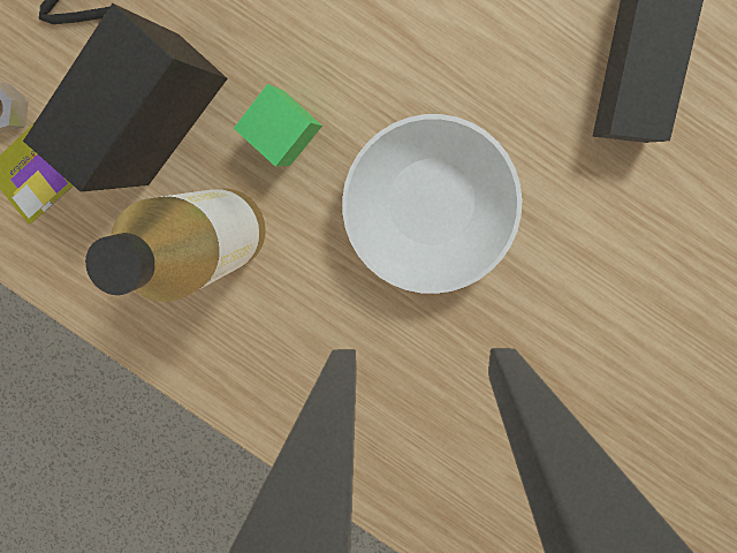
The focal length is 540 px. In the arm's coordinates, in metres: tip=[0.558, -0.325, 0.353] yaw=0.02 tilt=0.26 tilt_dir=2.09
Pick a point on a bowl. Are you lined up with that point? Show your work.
Bowl: pixel (432, 203)
Where the gripper would land: (436, 212)
Gap right in the picture ≈ -0.003 m
Gap up in the picture ≈ 0.006 m
Picture right, in the arm's axes = (cos(yaw), sin(yaw)) = (cos(0.02), sin(0.02)) = (1.000, 0.020)
Picture up, in the arm's axes = (-sin(yaw), cos(yaw)) = (-0.020, 1.000)
Move = gap right · picture right + gap up · picture up = -0.003 · (1.000, 0.020) + 0.006 · (-0.020, 1.000) = (-0.003, 0.006) m
New position = tip + move = (0.558, -0.325) + (-0.003, 0.006) = (0.555, -0.319) m
Distance to move = √((-0.003)² + 0.006²) = 0.007 m
Lined up (within 0.02 m)? 0.007 < 0.02, so yes
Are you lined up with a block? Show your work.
Block: pixel (646, 69)
Where the gripper would land: (436, 212)
Gap right in the picture ≈ 0.121 m
Gap up in the picture ≈ 0.088 m
Picture right, in the arm's axes = (cos(yaw), sin(yaw)) = (cos(0.02), sin(0.02)) = (1.000, 0.020)
Picture up, in the arm's axes = (-sin(yaw), cos(yaw)) = (-0.020, 1.000)
Move = gap right · picture right + gap up · picture up = 0.121 · (1.000, 0.020) + 0.088 · (-0.020, 1.000) = (0.119, 0.090) m
New position = tip + move = (0.558, -0.325) + (0.119, 0.090) = (0.677, -0.235) m
Distance to move = √(0.119² + 0.090²) = 0.149 m
Lined up (within 0.02 m)? 0.149 ≥ 0.02, so no
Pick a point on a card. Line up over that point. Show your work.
Card: pixel (29, 180)
Where the gripper would land: (436, 212)
Gap right in the picture ≈ -0.318 m
Gap up in the picture ≈ 0.023 m
Picture right, in the arm's axes = (cos(yaw), sin(yaw)) = (cos(0.02), sin(0.02)) = (1.000, 0.020)
Picture up, in the arm's axes = (-sin(yaw), cos(yaw)) = (-0.020, 1.000)
Move = gap right · picture right + gap up · picture up = -0.318 · (1.000, 0.020) + 0.023 · (-0.020, 1.000) = (-0.318, 0.017) m
New position = tip + move = (0.558, -0.325) + (-0.318, 0.017) = (0.240, -0.308) m
Distance to move = √((-0.318)² + 0.017²) = 0.318 m
Lined up before moving (within 0.02 m)? 0.318 ≥ 0.02, so no
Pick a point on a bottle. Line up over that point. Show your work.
Bottle: pixel (176, 244)
Where the gripper would land: (436, 212)
Gap right in the picture ≈ -0.139 m
Gap up in the picture ≈ -0.007 m
Picture right, in the arm's axes = (cos(yaw), sin(yaw)) = (cos(0.02), sin(0.02)) = (1.000, 0.020)
Picture up, in the arm's axes = (-sin(yaw), cos(yaw)) = (-0.020, 1.000)
Move = gap right · picture right + gap up · picture up = -0.139 · (1.000, 0.020) + (-0.007) · (-0.020, 1.000) = (-0.139, -0.010) m
New position = tip + move = (0.558, -0.325) + (-0.139, -0.010) = (0.419, -0.335) m
Distance to move = √((-0.139)² + (-0.010)²) = 0.139 m
Lined up before moving (within 0.02 m)? 0.139 ≥ 0.02, so no
